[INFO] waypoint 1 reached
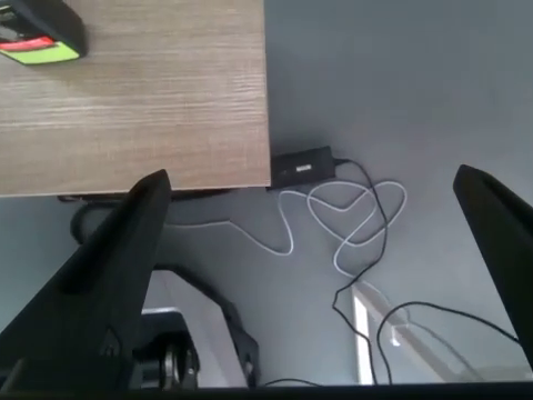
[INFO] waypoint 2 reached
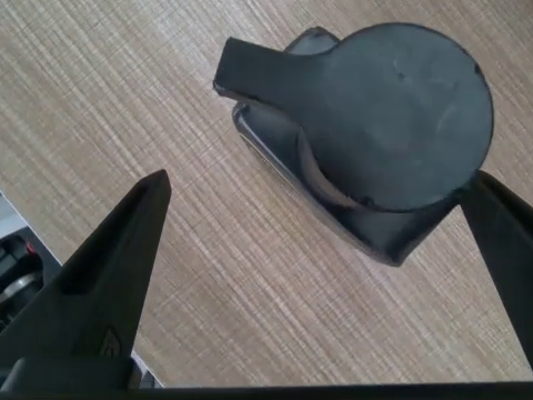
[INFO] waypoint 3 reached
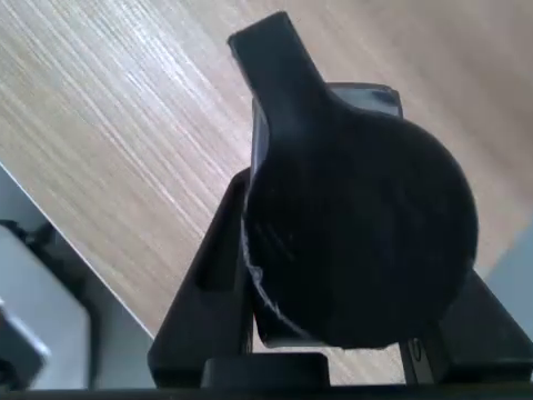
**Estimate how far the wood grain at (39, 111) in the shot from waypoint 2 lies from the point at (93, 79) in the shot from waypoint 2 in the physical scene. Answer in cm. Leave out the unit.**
3

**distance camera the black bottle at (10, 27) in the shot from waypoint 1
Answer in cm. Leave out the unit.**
26

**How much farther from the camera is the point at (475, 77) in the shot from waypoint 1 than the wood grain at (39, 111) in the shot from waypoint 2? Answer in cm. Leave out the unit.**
89

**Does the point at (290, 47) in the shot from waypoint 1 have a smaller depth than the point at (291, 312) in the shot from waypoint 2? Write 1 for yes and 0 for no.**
0

